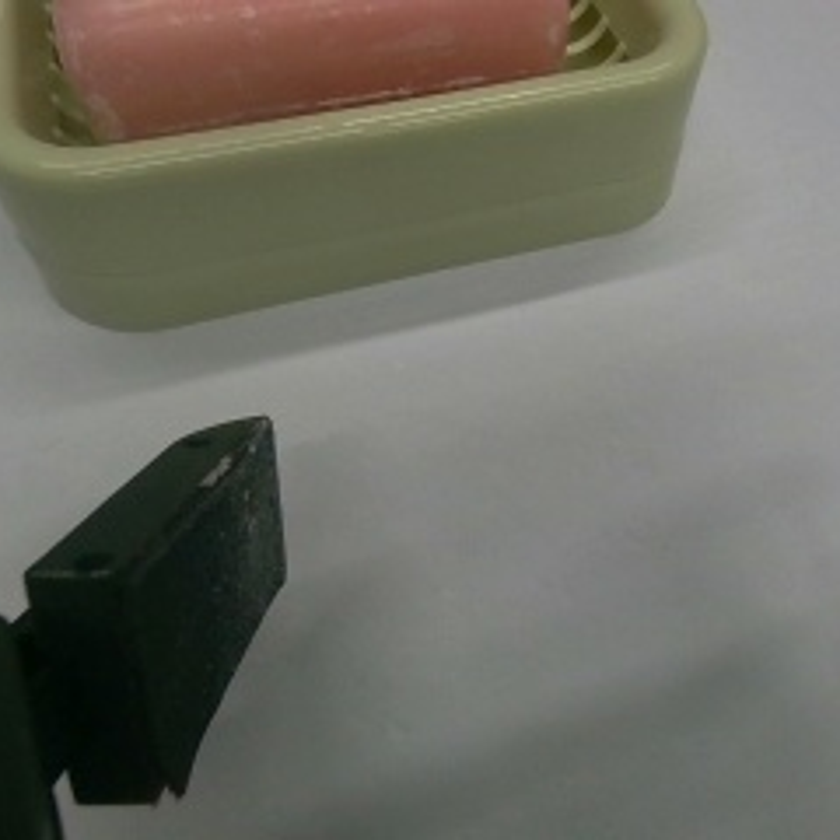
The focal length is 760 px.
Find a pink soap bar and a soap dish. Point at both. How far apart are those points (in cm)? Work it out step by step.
Pink soap bar: pixel (180, 64), depth ≈ 10.8 cm
Soap dish: pixel (183, 229), depth ≈ 11.7 cm
Offset across the image ≈ 2.2 cm
Depth offset = 11.7 − 10.8 = 0.9 cm
Total distance = √(offset across the image² + depth offset²) = √(2.2² + 0.9²) = 2.4 cm
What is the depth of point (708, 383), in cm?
13.5
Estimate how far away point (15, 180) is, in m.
0.107
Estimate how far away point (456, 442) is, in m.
0.126
